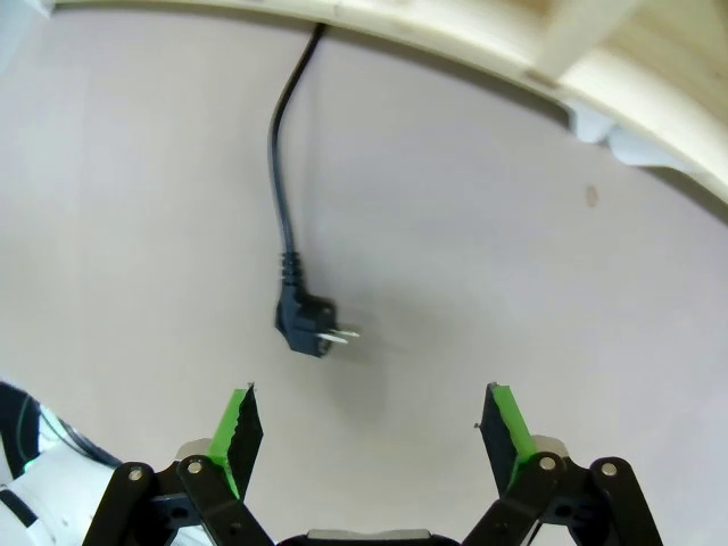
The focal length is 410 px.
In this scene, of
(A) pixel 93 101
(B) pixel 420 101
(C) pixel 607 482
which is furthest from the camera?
(A) pixel 93 101

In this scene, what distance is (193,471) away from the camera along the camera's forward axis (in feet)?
0.30

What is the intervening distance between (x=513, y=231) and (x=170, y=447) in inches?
12.63

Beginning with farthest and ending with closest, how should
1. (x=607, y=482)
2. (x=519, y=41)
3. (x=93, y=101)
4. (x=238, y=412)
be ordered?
(x=93, y=101), (x=519, y=41), (x=238, y=412), (x=607, y=482)

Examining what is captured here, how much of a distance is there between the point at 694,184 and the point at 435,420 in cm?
27.9

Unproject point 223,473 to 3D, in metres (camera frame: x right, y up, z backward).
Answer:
(-0.037, -0.050, -0.096)

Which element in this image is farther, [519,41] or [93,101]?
[93,101]

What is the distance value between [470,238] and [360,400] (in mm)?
137

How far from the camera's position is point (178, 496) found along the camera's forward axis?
3.36 inches

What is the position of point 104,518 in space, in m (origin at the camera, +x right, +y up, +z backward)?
(-0.059, -0.054, -0.069)

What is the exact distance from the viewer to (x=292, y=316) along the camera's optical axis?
26.0 cm

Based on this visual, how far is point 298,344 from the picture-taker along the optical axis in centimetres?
26.1

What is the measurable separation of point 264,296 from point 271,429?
0.334 ft

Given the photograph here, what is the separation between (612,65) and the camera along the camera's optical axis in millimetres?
186

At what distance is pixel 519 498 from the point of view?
7.8 centimetres

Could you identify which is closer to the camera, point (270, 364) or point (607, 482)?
point (607, 482)

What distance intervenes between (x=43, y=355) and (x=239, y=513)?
0.37m

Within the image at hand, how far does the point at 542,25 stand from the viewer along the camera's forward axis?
0.19m

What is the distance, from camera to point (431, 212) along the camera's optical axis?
0.27m

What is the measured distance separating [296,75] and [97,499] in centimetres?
53.3

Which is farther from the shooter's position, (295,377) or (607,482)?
(295,377)

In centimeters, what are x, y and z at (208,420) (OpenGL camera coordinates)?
(-12.4, -10.9, -29.8)

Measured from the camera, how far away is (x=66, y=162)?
0.29 meters
